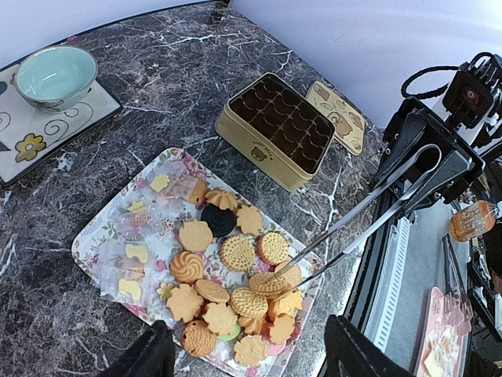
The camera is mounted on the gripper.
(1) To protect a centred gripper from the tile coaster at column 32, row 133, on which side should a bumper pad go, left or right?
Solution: left
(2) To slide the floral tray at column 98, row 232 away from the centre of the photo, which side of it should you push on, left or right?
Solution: right
